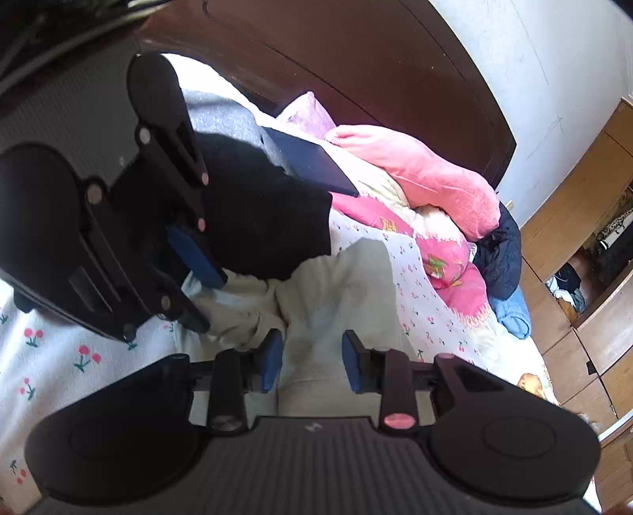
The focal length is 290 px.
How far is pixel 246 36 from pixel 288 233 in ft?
1.756

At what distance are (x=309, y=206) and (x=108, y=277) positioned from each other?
0.179 metres

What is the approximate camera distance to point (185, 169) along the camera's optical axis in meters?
0.141

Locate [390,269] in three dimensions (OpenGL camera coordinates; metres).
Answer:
(0.054, -0.002, -0.202)

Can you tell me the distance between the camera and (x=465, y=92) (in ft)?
2.517

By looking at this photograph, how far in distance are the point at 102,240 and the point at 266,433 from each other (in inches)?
3.45

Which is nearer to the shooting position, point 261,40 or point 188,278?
point 188,278

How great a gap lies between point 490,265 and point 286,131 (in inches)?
24.09

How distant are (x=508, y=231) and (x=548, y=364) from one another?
1480mm

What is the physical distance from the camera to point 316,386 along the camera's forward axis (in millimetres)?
151

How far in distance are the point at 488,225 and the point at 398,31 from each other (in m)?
0.586

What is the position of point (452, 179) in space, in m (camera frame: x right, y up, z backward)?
(0.307, 0.195, -0.586)

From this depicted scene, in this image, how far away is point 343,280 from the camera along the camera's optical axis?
0.629 ft

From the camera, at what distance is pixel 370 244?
8.38 inches

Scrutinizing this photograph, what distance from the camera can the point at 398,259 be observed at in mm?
467

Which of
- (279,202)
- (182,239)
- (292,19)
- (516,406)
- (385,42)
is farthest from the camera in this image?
(385,42)

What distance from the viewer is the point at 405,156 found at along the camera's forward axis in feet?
1.793

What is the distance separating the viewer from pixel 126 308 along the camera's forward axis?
101 mm

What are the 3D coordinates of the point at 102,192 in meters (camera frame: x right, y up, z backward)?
(-0.078, 0.028, -0.086)

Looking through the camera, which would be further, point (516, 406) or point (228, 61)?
point (228, 61)

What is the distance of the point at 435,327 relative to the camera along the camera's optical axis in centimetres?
38.8

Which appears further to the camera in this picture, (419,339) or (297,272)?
(419,339)

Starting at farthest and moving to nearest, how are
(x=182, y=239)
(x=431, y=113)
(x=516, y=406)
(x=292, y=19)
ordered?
(x=431, y=113), (x=292, y=19), (x=182, y=239), (x=516, y=406)
